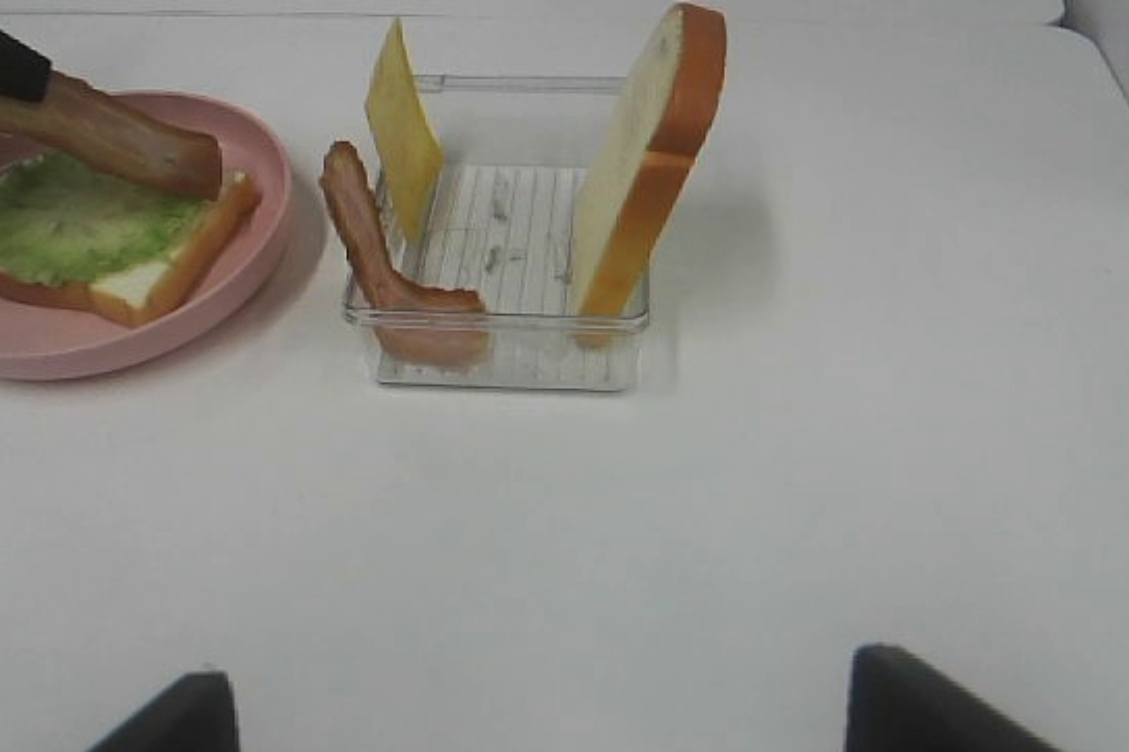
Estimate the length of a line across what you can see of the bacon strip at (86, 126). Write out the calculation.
Real size ≈ 3.1 cm
Endpoints: (77, 157), (98, 92)
Size in the image = √((98 - 77)² + (157 - 92)²) = 68 px
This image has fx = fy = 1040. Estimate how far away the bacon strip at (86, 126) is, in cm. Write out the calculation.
Distance = focal length × real size / size in the image = 1040 × 3.1 / 68 = 47.4 cm
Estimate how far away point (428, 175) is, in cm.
55.6
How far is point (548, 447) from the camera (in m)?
0.45
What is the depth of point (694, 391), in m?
0.47
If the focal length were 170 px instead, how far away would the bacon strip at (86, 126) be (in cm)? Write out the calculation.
Distance = focal length × real size / size in the image = 170 × 3.1 / 68 = 7.8 cm
